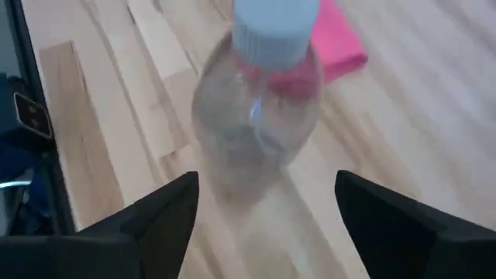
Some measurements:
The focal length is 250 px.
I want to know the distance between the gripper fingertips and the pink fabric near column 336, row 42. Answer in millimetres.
295 mm.

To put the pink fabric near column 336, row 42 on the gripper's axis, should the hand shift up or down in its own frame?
Up.

